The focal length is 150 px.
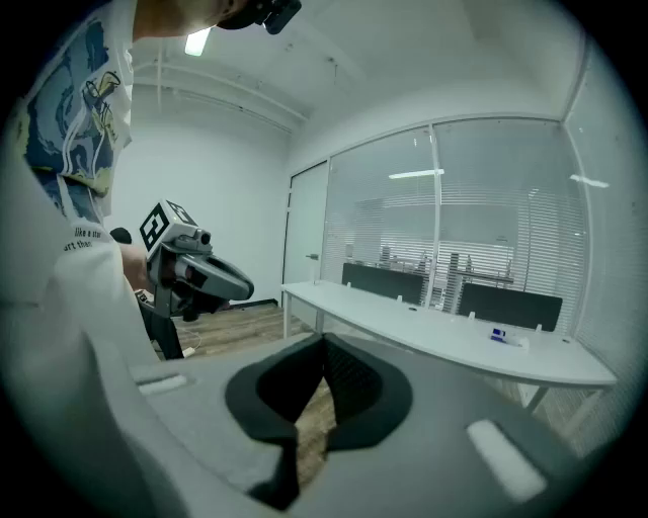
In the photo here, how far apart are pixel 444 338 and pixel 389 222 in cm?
99.9

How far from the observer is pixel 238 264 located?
2.217 meters

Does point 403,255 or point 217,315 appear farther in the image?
point 217,315

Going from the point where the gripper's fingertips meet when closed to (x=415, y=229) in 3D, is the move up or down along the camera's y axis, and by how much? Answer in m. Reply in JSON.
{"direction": "up", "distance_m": 0.289}

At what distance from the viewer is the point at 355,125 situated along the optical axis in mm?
1504

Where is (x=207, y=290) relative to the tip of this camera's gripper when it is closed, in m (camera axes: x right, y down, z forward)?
(-0.138, -0.012, 0.054)

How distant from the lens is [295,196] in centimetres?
235.8

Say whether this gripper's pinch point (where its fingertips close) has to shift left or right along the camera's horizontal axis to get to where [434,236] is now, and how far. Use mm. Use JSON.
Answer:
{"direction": "right", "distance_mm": 852}

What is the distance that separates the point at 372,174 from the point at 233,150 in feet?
7.149

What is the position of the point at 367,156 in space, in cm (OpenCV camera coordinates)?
(45.4, -108.2, 142.0)

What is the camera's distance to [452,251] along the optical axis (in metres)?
0.937

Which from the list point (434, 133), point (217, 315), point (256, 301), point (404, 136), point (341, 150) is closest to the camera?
point (434, 133)

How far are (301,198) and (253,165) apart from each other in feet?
3.390

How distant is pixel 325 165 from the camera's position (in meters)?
1.866

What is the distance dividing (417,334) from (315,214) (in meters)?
1.748

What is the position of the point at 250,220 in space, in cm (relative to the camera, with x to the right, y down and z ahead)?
(-117.9, -60.8, 227.5)

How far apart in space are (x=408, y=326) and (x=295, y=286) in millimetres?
1006

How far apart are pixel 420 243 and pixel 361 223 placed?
0.599m

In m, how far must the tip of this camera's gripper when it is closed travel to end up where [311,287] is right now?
1.361

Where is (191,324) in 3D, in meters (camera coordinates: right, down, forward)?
(-1.814, 0.911, 1.611)

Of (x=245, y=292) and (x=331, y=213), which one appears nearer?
(x=245, y=292)

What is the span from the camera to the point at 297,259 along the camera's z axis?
229.8cm

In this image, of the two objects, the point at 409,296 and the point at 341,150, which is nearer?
the point at 409,296

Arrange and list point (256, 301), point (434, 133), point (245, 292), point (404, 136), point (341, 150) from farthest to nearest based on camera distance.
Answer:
point (256, 301), point (341, 150), point (404, 136), point (434, 133), point (245, 292)

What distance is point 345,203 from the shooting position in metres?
1.627

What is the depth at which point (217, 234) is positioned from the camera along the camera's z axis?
1972 mm

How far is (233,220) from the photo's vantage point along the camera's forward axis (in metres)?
2.106
